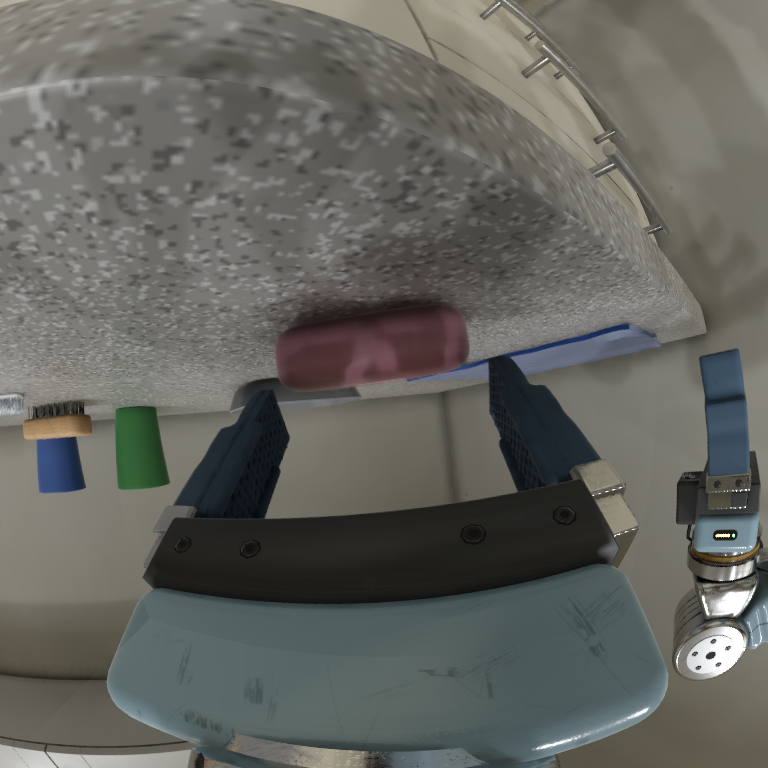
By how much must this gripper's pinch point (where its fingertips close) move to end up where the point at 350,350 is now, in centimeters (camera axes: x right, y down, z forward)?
(-1.2, -2.0, -2.3)

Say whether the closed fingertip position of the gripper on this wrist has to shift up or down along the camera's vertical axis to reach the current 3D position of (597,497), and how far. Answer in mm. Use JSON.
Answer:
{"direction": "down", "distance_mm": 19}

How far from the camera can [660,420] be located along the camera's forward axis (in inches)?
16.57

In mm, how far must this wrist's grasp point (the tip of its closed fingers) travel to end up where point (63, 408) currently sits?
311

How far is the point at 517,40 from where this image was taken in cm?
29.0

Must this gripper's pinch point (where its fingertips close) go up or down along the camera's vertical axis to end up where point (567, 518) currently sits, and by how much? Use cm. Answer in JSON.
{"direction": "down", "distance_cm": 1.7}

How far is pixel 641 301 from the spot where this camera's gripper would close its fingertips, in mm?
170

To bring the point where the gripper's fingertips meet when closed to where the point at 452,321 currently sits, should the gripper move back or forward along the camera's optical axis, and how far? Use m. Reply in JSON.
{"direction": "back", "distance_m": 0.021}

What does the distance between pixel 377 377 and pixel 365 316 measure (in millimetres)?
25

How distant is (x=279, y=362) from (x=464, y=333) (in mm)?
77

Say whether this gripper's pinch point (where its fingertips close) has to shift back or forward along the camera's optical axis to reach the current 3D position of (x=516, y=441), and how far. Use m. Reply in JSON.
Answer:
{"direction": "back", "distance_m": 0.039}

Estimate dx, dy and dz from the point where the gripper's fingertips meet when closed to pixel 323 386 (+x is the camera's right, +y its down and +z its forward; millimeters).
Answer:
(-24, -6, -11)

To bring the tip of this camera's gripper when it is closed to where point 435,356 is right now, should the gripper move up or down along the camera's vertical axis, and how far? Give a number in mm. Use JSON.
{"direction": "up", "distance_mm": 18}

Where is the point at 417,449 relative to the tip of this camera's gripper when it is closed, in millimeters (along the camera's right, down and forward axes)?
(79, 146, 648)

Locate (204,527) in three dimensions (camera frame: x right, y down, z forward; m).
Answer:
(-0.040, 0.032, 0.066)

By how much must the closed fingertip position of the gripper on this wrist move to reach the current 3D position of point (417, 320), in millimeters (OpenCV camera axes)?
(13, -31, -24)

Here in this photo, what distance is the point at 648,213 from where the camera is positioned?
1.302ft

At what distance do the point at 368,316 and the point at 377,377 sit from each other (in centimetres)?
2.4

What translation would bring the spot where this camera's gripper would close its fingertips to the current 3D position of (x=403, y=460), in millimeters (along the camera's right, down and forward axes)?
(45, 167, 623)

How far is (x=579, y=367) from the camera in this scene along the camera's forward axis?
54.7cm
